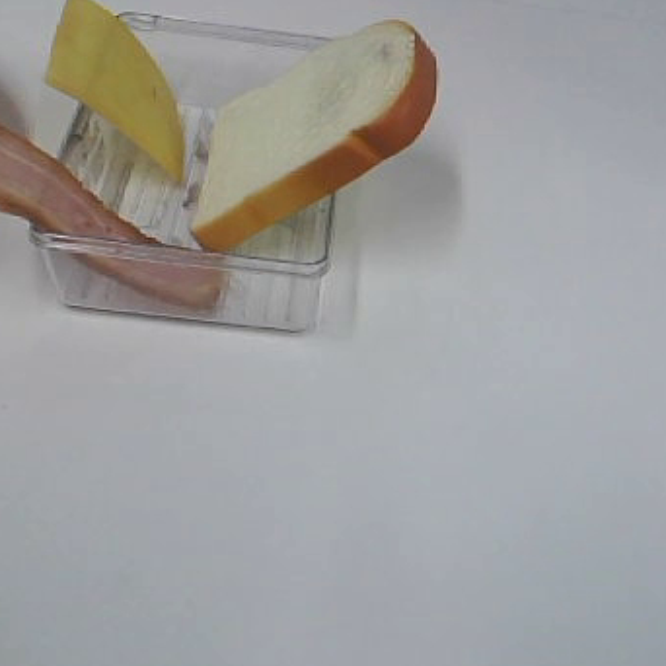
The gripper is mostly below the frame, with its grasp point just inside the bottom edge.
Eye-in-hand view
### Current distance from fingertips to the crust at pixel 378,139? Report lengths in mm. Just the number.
340

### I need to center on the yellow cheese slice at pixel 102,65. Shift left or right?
left

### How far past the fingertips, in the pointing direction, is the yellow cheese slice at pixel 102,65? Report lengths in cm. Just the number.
41.9

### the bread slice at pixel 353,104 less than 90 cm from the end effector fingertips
Yes.

